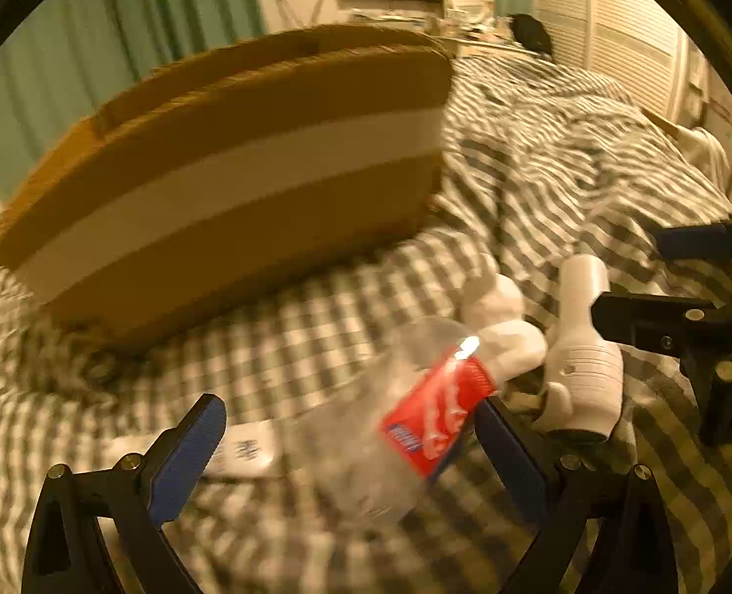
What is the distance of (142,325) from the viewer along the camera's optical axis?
0.151 metres

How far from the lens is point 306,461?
136 mm

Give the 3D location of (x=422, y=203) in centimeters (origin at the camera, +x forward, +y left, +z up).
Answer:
(20.3, -3.9, 6.5)

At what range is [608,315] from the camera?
0.287ft

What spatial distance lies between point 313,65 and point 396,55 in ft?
0.136

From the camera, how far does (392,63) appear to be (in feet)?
0.370

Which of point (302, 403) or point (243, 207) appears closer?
point (243, 207)

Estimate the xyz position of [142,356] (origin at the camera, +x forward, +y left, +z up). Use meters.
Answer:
(0.178, 0.165, -0.043)

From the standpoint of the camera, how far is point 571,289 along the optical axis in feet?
0.459

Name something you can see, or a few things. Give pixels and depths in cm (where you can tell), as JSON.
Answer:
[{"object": "clear plastic bottle", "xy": [391, 418]}, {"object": "white tube", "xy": [247, 450], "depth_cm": 14.1}]

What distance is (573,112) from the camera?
1.026ft

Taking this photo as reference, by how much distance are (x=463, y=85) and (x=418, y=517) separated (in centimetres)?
58.4

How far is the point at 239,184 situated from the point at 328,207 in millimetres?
53

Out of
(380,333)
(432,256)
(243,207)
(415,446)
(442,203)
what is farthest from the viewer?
(442,203)

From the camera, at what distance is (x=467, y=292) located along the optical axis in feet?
0.546

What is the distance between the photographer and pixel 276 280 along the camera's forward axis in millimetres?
192

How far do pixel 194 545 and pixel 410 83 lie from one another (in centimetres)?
27.0

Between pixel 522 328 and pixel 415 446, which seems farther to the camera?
pixel 522 328
